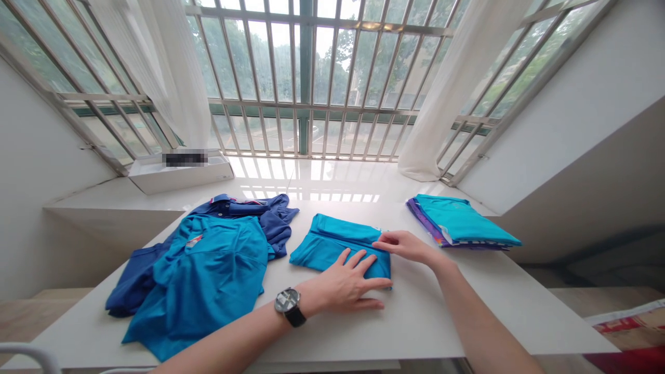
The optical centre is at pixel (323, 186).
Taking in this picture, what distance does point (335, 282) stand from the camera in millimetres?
286

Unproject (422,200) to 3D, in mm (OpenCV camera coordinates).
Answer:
(327, 62, 532)

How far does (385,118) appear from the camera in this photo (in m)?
0.99

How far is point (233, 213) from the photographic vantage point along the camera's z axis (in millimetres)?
485

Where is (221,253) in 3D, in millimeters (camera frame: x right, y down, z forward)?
(-208, 180, 327)

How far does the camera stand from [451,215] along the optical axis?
1.497 ft

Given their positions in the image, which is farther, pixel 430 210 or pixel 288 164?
pixel 288 164

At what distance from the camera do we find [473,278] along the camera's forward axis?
343mm

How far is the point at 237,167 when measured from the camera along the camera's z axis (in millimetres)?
1259

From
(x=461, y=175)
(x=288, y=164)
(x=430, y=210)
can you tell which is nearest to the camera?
(x=430, y=210)

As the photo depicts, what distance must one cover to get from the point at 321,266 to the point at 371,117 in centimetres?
105.5

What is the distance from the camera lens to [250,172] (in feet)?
4.32

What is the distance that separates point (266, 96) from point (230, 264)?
1.05 metres

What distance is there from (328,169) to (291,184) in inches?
15.78

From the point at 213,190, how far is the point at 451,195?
4.187 ft

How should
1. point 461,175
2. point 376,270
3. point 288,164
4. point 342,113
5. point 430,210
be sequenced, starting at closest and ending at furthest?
point 376,270
point 430,210
point 461,175
point 342,113
point 288,164

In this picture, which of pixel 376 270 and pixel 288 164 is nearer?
pixel 376 270

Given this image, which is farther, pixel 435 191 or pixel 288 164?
pixel 288 164

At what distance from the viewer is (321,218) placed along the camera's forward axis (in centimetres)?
48.3

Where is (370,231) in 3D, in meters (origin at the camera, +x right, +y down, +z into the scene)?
(0.129, 0.166, 0.449)

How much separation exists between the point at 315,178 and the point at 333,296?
1122mm

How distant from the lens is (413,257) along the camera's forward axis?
0.32 metres

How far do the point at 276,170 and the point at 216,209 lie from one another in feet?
2.77
